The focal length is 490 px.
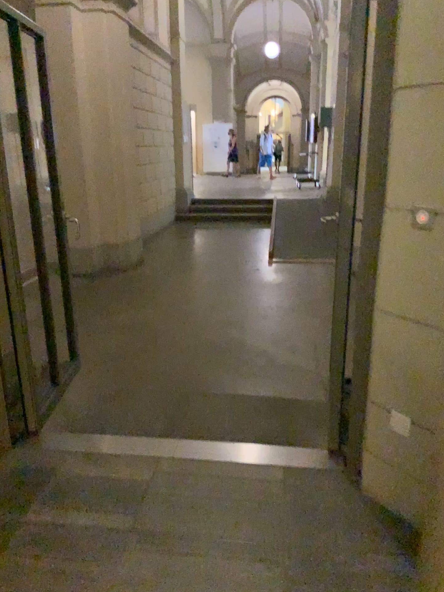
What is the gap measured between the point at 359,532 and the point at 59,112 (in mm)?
4241

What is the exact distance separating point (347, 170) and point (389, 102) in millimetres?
450

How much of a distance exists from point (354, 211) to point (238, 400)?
137 centimetres

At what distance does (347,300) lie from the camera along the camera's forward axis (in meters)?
2.24

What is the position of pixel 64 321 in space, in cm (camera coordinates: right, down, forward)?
(-99, 16, 310)

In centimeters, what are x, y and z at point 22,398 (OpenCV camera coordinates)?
(-104, 53, 257)

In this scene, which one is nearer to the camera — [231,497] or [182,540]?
[182,540]

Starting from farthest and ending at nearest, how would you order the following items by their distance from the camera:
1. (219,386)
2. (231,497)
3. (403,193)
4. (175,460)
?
(219,386) > (175,460) > (231,497) > (403,193)

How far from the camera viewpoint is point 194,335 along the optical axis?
3.97m

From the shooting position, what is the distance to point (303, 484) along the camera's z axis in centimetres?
221

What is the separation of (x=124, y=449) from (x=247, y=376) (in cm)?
105

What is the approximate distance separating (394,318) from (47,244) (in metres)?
2.06

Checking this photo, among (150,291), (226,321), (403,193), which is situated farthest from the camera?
(150,291)

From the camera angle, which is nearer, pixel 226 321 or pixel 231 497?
pixel 231 497

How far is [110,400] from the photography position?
9.71 ft

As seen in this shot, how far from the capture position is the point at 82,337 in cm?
389

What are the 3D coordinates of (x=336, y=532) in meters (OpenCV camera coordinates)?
(0.44, 0.92, 1.92)

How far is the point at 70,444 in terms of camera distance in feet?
8.30

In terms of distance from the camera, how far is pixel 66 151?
4.80 metres

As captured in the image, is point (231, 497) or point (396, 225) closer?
point (396, 225)

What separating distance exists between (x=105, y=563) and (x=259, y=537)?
576mm

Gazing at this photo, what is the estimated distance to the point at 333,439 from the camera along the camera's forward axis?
243 centimetres

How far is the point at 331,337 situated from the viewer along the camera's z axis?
7.74 ft
